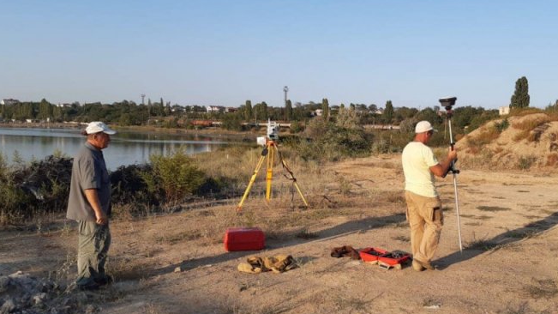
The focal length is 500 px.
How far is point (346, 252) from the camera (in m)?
6.520
